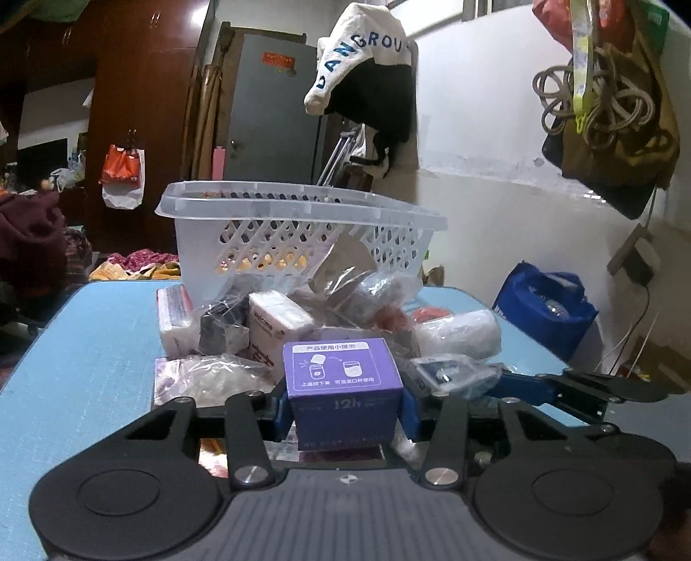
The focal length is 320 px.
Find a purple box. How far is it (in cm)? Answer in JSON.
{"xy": [343, 380], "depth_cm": 13.1}
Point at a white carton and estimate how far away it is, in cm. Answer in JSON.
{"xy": [276, 324], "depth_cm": 18.6}
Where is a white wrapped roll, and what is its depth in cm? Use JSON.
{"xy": [458, 332], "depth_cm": 23.6}
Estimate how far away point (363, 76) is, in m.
1.050
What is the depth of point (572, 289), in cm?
63.8
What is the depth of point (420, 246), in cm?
32.5
